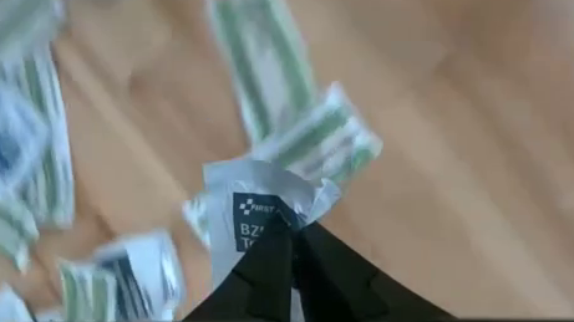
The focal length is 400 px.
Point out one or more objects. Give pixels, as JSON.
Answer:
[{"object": "small white packet", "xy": [258, 210]}]

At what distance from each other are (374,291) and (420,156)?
0.11 meters

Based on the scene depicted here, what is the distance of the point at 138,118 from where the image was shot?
18.8 centimetres

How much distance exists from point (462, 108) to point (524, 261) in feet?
0.22

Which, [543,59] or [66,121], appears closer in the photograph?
[543,59]

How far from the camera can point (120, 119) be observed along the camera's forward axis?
0.19m

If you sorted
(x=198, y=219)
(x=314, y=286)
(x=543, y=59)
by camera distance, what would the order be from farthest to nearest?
1. (x=198, y=219)
2. (x=543, y=59)
3. (x=314, y=286)

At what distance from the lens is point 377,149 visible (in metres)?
0.17

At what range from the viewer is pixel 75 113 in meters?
0.19

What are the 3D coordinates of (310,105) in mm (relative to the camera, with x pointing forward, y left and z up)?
(175, -10, 24)

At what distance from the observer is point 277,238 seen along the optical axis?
0.09 meters

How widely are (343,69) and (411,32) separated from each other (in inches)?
1.19

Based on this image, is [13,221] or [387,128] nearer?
[387,128]

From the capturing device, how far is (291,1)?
172 millimetres

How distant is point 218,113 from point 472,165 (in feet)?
0.36

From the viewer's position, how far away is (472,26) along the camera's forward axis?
0.534 ft

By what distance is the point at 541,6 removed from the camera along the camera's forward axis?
15.9 centimetres

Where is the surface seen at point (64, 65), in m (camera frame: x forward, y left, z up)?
(0.192, 0.110, 0.047)
